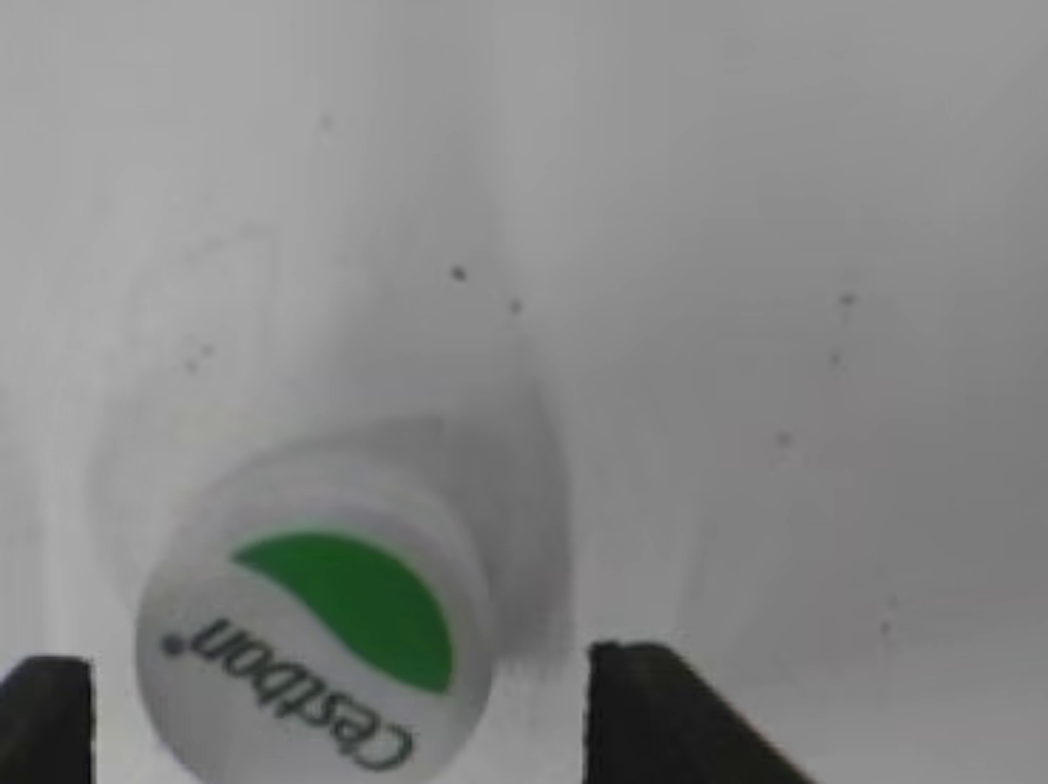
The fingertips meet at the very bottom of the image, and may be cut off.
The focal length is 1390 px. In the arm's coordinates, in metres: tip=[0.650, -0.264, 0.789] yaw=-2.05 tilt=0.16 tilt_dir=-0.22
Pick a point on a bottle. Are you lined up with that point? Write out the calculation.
Bottle: at (316, 634)
Where the gripper would land: (345, 754)
Gap right in the image ≈ -0.002 m
Gap up in the image ≈ 0.014 m
Image right, in the arm's axes = (cos(yaw), sin(yaw)) = (cos(-2.05), sin(-2.05)) = (-0.461, -0.887)
Image up, in the arm's axes = (-sin(yaw), cos(yaw)) = (0.887, -0.461)
Move = gap right × image right + gap up × image up = -0.002 × (-0.461, -0.887) + 0.014 × (0.887, -0.461) = (0.013, -0.005) m
Target = tip + move = (0.650, -0.264) + (0.013, -0.005) = (0.663, -0.269) m
Length of the move = √(0.013² + (-0.005)²) = 0.014 m
Lined up (within 0.02 m)? 0.014 < 0.02, so yes
